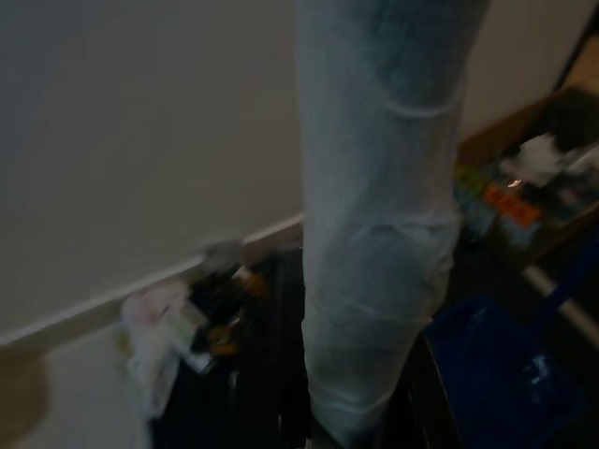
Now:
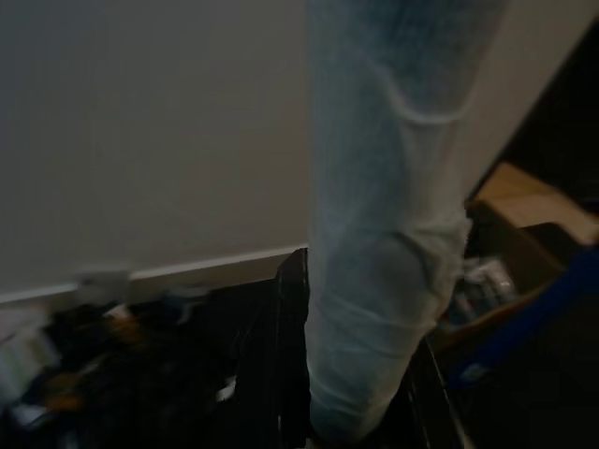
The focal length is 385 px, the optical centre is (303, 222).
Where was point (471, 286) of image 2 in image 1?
[573, 179]
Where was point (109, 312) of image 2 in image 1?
[235, 275]
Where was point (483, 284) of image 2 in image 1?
[587, 174]
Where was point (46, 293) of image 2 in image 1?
[181, 269]
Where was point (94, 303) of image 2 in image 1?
[220, 270]
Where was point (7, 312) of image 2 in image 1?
[157, 290]
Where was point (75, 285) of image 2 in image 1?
[202, 258]
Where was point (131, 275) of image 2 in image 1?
[244, 240]
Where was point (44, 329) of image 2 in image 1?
[188, 298]
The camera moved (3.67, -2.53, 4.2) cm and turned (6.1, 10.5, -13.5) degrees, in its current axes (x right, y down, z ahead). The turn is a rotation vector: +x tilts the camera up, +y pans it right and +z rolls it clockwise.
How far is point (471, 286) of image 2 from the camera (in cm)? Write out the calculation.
Match in image 1: (573, 179)
Lens distortion: small
Without the rotation = (573, 179) rotated by (-6.1, -10.5, 13.5) degrees = (477, 272)
Parallax in y = 272 - 286 = -14 px
Pixels from centre = 272 - 222 = 50 px
Depth = (focal length × move down - pixels from centre × move ahead) / parallax = (385 × (-2.53) - 50 × 4.2) / (-14) = (-974.05 - 210) / (-14) = -1184.05 / (-14) = 84.6 cm
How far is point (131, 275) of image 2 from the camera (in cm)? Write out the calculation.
Match in image 1: (244, 240)
Lens distortion: small
Without the rotation = (244, 240) rotated by (-6.1, -10.5, 13.5) degrees = (161, 259)
Parallax in x = 161 - 131 = 30 px
Pixels from centre = 161 - 303 = -142 px
Depth = (focal length × move right - pixels from centre × move ahead) / parallax = (385 × 3.67 - (-142) × 4.2) / 30 = (1412.95 - (-596.4)) / 30 = 2009.35 / 30 = 67.0 cm
